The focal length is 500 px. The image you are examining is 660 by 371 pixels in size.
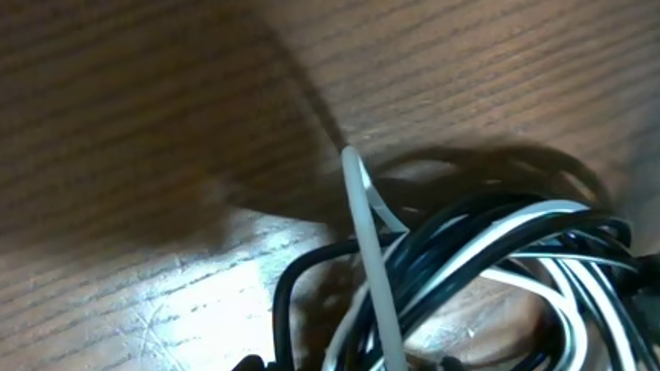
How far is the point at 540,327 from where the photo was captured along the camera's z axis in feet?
0.50

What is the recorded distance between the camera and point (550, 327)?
0.502 feet

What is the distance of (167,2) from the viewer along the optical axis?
104mm

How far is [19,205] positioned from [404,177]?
8.8 cm

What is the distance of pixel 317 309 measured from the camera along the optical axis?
132mm

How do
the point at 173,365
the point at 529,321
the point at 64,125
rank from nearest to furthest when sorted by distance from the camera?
the point at 64,125, the point at 173,365, the point at 529,321

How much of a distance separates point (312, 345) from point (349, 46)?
3.09 inches

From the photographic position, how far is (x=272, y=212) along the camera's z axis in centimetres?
12.2

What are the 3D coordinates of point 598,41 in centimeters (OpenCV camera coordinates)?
(7.2, -3.8, 13.0)

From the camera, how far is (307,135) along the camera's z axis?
0.389 ft

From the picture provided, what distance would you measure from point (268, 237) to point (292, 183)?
1.5cm

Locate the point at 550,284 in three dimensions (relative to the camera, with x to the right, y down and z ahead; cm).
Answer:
(6.7, 3.0, 14.5)

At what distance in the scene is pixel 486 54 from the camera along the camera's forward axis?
0.406 feet

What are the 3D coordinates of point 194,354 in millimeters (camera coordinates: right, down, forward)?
(-35, 44, 127)

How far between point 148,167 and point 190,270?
27 millimetres

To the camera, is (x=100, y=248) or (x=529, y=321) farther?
(x=529, y=321)

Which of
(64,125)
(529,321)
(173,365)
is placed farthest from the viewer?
(529,321)

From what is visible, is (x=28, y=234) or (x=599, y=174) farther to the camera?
(x=599, y=174)

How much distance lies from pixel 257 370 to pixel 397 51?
0.08 meters

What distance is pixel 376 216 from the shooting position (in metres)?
0.13

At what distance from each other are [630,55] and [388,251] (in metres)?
0.09

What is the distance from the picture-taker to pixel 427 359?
146mm
